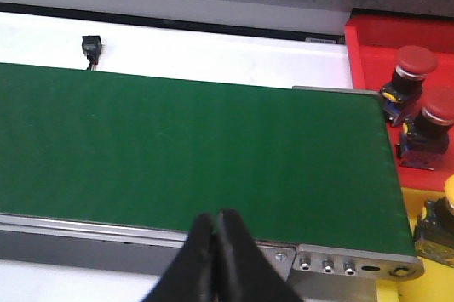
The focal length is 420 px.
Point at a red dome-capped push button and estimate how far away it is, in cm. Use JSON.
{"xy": [416, 59], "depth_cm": 38.8}
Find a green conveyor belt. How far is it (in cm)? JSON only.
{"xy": [95, 146], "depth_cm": 32.0}
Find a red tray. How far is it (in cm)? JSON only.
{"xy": [374, 37], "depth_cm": 51.4}
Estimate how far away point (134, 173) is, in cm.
30.5
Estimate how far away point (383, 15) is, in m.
0.50
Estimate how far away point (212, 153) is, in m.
0.32
